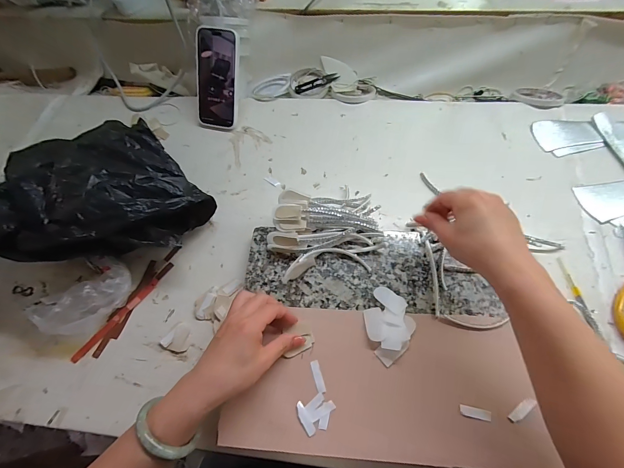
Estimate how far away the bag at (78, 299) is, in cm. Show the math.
Opposite edges: (41, 332), (126, 267)
Actual span across the line of sight ≈ 15.1 cm
Span in pixels = √((126 - 41)² + (332 - 267)²) = 107 px
Focal length ≈ 290 px
Distance from the camera = focal length × actual span / span in pixels = 290 × 15.1 / 107 = 40.9 cm
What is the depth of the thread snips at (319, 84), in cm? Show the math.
Opposite edges: (294, 91), (339, 75)
Actual span across the line of sight ≈ 10.5 cm
Span in pixels = √((339 - 294)² + (91 - 75)²) = 48 px
Distance from the camera = focal length × actual span / span in pixels = 290 × 10.5 / 48 = 63.4 cm
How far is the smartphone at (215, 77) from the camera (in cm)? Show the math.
Opposite edges: (217, 27), (217, 128)
Actual span across the line of sight ≈ 19.2 cm
Span in pixels = 128 - 27 = 101 px
Distance from the camera = focal length × actual span / span in pixels = 290 × 19.2 / 101 = 55.1 cm
